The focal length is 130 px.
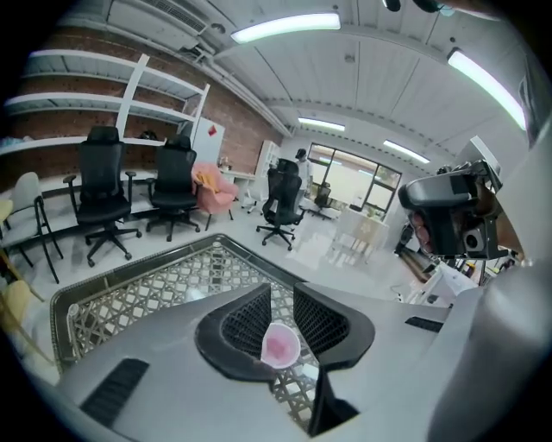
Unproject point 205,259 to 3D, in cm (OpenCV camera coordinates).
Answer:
(-24.4, 12.7, 38.9)

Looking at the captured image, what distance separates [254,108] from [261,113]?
1.023ft

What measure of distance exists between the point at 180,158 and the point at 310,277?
7.086ft

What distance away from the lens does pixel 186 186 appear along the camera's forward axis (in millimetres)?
1465

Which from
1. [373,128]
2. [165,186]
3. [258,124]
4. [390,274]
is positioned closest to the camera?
[165,186]

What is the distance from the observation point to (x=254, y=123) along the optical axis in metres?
3.024

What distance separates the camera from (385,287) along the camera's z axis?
1493 millimetres

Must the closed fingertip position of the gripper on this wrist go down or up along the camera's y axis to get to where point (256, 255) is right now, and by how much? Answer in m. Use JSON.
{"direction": "down", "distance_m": 0.079}

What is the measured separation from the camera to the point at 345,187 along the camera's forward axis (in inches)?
165.25

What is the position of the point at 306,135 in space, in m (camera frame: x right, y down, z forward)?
(0.972, -3.087, 4.136)

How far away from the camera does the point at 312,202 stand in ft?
15.018

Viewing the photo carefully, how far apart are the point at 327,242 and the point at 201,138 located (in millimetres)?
2874

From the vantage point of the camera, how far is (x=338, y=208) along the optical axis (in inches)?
173.90

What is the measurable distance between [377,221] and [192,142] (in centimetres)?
314.3

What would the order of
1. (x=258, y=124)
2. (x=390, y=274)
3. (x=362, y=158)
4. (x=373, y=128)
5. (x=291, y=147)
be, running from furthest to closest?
(x=291, y=147) > (x=362, y=158) > (x=258, y=124) > (x=373, y=128) > (x=390, y=274)

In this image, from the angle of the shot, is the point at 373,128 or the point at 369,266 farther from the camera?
the point at 373,128

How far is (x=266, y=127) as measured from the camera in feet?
11.562

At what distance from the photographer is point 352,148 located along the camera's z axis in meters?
3.680

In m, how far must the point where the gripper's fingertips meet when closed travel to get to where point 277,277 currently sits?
0.352

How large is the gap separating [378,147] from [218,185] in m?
4.563

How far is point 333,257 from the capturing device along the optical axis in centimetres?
198.8

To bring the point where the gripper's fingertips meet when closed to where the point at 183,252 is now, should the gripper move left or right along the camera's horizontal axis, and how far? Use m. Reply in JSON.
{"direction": "left", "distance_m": 0.326}

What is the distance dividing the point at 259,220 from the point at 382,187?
4258 mm

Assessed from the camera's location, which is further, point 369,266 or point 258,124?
point 258,124

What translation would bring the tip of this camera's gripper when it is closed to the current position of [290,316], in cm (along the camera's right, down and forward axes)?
(2.0, 19.9, 18.9)

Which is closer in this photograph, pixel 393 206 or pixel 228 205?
pixel 228 205

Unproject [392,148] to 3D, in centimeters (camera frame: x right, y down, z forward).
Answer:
(328.3, -210.9, 280.8)
